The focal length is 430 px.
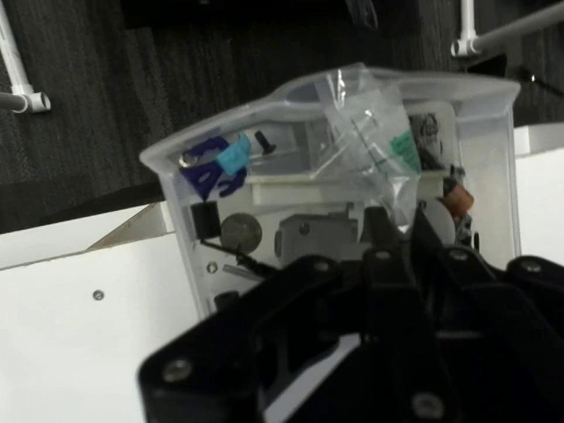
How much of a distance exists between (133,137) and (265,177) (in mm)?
938

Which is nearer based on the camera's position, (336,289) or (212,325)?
(212,325)

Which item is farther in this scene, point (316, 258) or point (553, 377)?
point (316, 258)

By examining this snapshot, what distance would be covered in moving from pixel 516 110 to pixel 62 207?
4.045 ft

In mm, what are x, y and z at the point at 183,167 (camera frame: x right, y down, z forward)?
(-43, -19, 196)

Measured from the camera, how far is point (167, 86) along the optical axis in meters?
1.062

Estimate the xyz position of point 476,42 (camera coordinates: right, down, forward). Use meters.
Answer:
(0.498, -0.434, 1.067)

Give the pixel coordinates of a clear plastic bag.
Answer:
[362,123]

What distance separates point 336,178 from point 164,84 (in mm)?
947

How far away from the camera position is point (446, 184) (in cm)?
21.9

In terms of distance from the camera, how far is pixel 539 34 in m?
1.162

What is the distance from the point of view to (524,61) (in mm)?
1170

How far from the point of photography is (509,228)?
0.202 meters

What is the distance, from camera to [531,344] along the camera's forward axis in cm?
7.9

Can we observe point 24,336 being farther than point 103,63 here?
No

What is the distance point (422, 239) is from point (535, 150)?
636mm

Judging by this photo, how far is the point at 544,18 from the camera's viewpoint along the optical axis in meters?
0.851

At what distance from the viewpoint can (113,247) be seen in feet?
1.067
